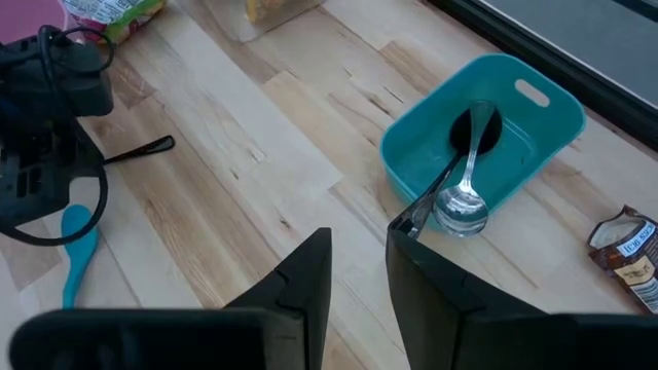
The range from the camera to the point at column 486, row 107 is 32.1 cm.
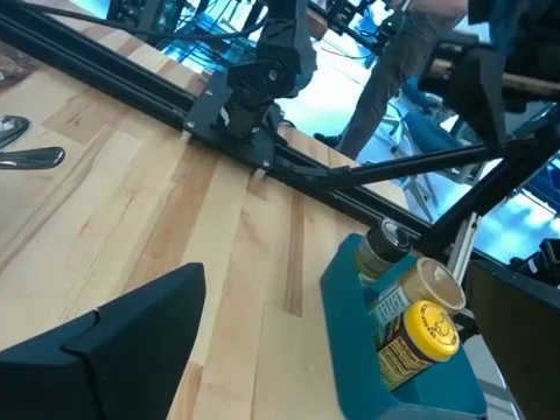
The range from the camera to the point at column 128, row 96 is 48.2 cm.
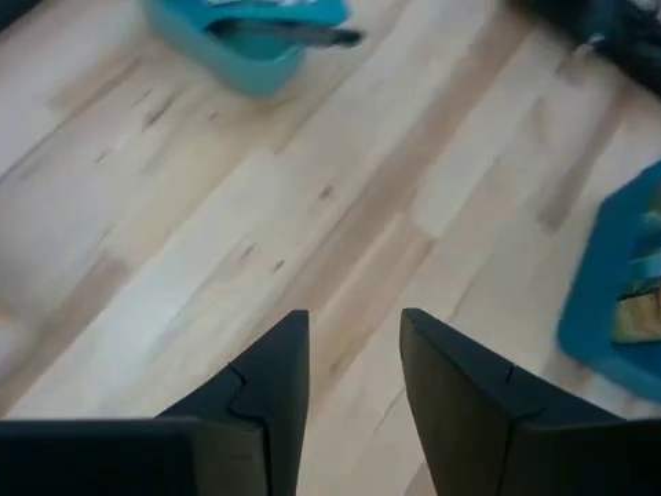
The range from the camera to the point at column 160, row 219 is 35.3 cm.
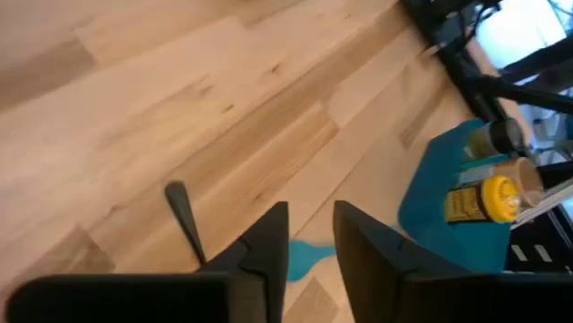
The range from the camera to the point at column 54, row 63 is 22.2 cm.
